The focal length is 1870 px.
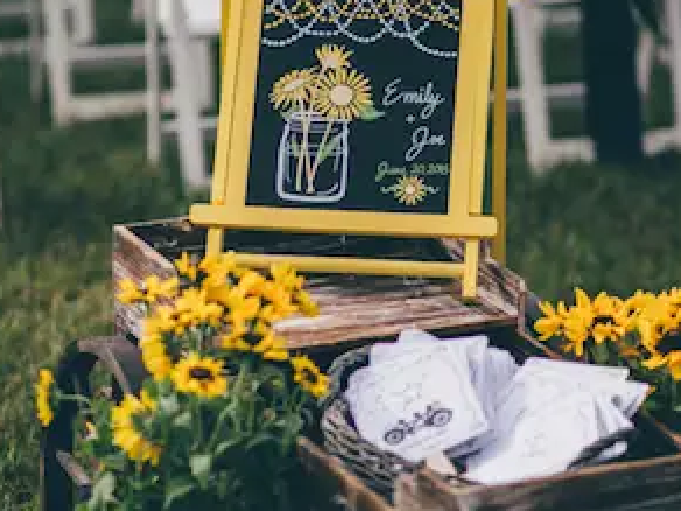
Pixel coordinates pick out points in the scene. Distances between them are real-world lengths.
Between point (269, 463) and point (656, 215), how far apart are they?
10.3ft

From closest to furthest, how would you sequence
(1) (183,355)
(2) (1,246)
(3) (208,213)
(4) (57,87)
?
(1) (183,355)
(3) (208,213)
(2) (1,246)
(4) (57,87)

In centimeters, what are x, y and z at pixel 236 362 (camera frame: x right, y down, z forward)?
(-16, 17, 297)

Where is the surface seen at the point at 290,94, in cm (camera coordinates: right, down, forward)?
(-10, -31, 356)

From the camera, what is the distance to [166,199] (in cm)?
587

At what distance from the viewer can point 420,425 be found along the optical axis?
2895mm

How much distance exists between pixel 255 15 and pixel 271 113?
7.4 inches

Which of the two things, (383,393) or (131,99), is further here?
(131,99)

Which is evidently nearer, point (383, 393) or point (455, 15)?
point (383, 393)

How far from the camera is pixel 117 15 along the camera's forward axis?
8241 mm

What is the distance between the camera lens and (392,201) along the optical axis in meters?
3.58

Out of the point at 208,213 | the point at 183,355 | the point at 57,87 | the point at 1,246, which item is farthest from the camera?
the point at 57,87

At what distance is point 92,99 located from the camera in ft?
22.2

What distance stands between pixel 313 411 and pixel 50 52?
149 inches

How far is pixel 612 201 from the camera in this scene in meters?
5.90

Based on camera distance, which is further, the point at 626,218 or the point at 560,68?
the point at 560,68

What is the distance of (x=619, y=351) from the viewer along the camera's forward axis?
3149 millimetres

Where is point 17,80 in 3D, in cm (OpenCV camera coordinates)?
(-125, -68, 725)

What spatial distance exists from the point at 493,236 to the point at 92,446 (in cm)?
91

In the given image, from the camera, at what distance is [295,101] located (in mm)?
3563

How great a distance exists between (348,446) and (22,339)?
2.03m

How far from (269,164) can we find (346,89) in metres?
0.21

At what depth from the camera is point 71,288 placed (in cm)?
516
